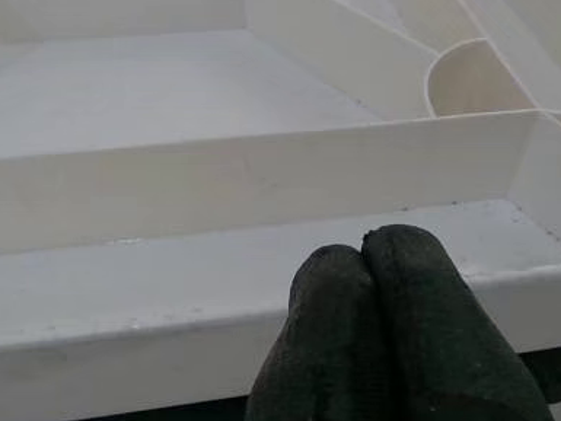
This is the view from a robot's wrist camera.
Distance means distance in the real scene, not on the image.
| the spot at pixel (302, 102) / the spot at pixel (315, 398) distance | 19.5 cm |
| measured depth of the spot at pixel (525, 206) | 20.2 cm |
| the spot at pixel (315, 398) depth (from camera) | 6.2 cm |
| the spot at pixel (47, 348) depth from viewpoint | 12.4 cm |
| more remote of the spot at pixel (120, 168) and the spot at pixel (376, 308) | The spot at pixel (120, 168) |
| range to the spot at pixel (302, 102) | 24.6 cm |
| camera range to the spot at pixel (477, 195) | 19.9 cm |
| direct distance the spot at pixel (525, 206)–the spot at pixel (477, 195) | 1.9 cm |
